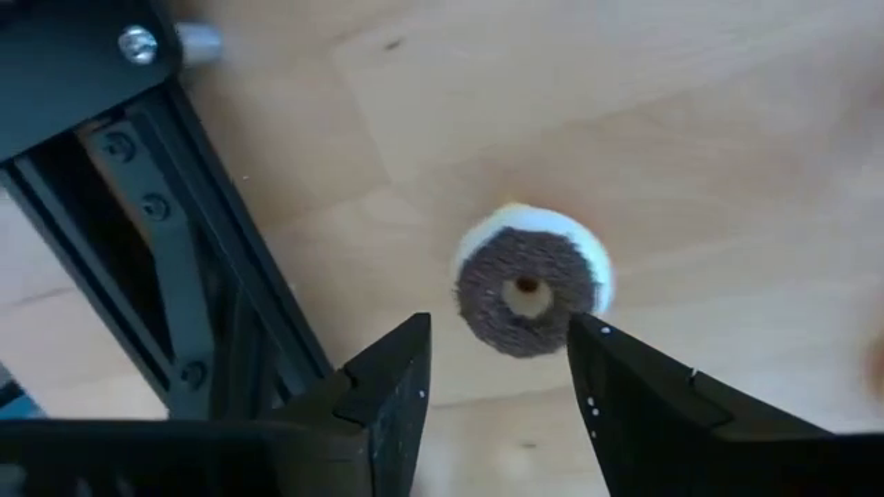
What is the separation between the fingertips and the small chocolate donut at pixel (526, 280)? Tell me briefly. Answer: 3.1 centimeters away.
